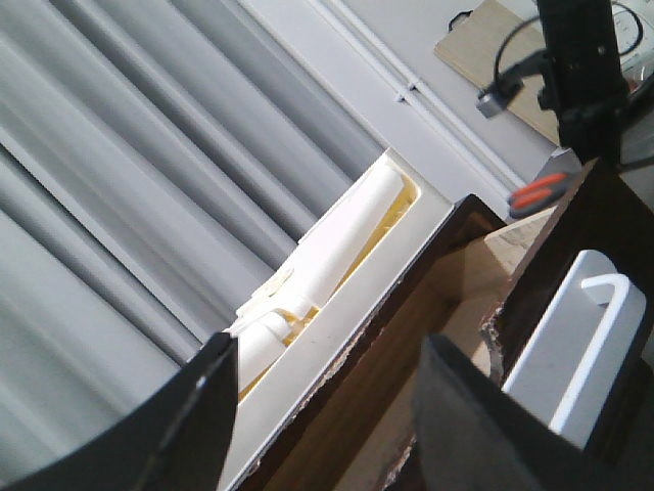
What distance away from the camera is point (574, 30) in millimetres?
431

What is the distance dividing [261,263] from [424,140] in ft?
1.598

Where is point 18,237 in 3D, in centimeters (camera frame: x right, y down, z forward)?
(-46.6, 1.9, 76.8)

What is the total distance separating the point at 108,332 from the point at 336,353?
0.561m

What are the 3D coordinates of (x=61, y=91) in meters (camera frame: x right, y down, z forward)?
(-0.452, -0.227, 0.865)

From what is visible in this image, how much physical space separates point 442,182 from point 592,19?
2.267 feet

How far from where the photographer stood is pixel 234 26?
1.084 meters

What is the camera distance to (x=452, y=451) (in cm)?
8.8

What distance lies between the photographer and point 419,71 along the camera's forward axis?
1.197 m

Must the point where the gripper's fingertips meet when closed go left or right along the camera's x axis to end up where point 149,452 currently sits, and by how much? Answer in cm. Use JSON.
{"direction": "left", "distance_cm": 2.3}

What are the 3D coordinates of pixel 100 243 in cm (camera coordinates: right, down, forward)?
(-36.5, 3.0, 81.6)

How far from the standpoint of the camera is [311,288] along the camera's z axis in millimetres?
342

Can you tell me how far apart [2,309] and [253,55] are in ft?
2.184

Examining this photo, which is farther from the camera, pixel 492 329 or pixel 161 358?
pixel 161 358

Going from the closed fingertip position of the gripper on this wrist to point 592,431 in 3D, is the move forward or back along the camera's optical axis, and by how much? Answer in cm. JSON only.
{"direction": "forward", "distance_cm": 8.1}

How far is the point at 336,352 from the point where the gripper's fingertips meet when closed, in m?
0.220

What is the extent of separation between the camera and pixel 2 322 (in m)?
0.753

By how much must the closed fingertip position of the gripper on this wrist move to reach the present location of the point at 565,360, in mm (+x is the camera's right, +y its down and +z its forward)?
(110, 29, 118)

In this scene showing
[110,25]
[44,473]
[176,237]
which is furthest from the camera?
[110,25]

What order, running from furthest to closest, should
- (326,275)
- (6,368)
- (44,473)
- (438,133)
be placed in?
(438,133)
(6,368)
(326,275)
(44,473)

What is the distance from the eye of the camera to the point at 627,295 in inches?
8.85

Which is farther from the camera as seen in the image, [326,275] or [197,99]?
[197,99]

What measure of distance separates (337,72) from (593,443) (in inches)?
40.42

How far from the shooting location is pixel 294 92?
1078mm

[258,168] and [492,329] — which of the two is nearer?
[492,329]

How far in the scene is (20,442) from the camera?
685mm

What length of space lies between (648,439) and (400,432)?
0.176 meters
